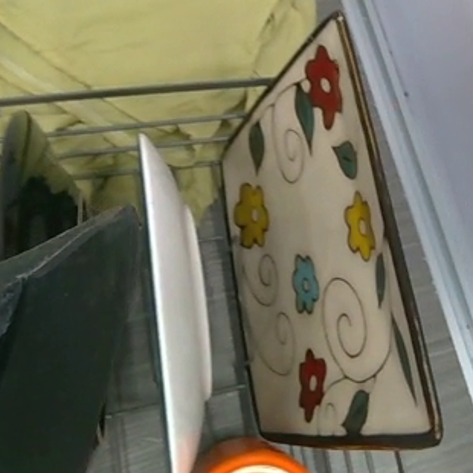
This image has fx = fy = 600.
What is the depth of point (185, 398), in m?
0.26
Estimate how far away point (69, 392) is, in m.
0.11
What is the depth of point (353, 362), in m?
0.31
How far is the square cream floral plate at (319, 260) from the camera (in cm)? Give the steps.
Real size ≈ 21.0 cm
Edge pixels: (280, 75), (355, 447)
Size in the image = √((355 - 280)² + (447 - 75)²) = 379 px
Depth = focal length × real size / size in the image = 600 × 21.0 / 379 = 33.2 cm
